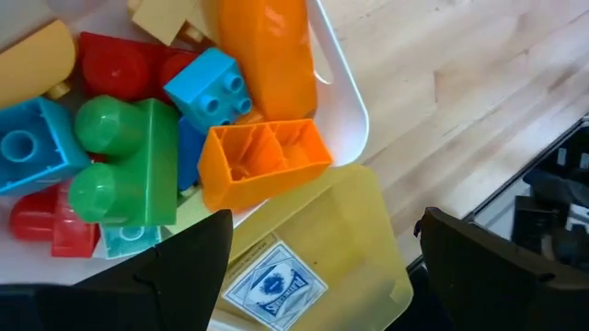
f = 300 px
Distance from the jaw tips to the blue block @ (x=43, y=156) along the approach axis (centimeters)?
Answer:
2.1 cm
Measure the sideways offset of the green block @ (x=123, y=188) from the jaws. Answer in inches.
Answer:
3.5 in left
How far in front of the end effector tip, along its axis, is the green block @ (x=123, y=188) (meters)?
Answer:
0.026 m
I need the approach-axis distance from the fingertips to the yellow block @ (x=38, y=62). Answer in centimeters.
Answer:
4.0 cm
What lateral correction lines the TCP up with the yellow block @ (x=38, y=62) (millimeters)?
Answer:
124 mm left
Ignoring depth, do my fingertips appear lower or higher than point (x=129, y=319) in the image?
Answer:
Higher
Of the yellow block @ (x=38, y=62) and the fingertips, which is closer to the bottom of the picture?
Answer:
The fingertips
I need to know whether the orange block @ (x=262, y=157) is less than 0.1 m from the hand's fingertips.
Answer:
Yes
